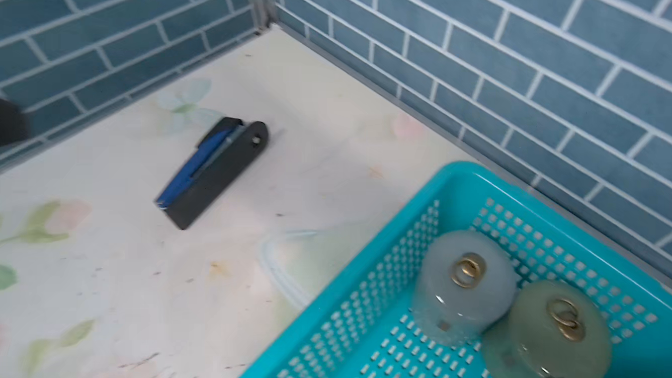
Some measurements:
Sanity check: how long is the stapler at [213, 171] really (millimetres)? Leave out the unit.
148
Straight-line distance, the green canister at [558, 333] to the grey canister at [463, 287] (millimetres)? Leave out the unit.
81
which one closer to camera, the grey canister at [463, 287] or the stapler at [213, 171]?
grey canister
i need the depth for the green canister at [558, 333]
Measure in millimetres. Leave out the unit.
274
